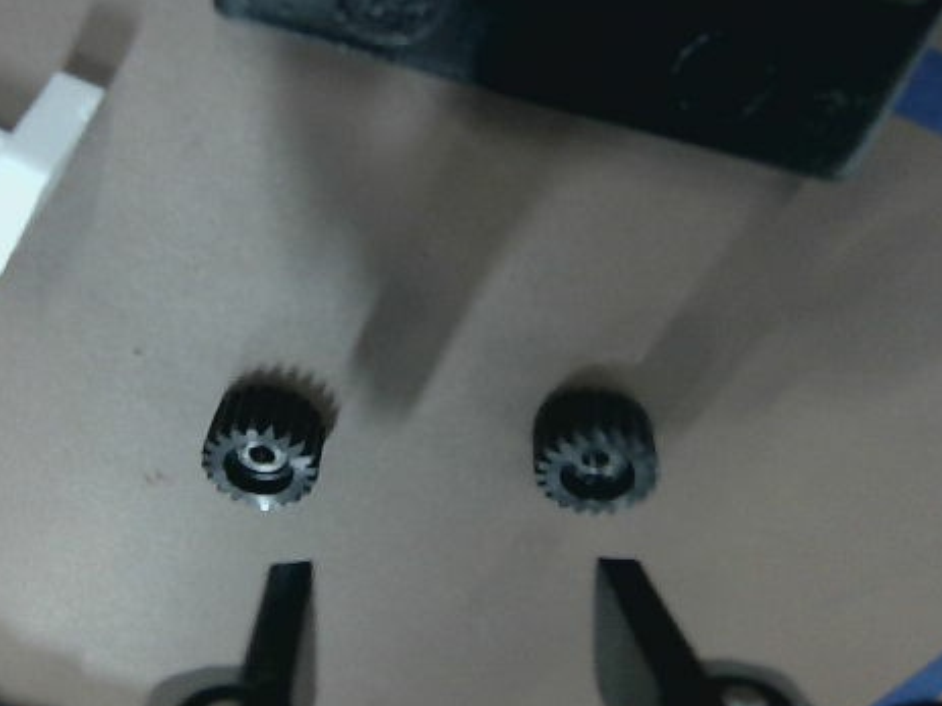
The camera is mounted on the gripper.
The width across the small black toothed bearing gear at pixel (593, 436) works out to 2.1 cm.
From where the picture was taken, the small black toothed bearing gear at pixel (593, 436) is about 16.3 cm away.
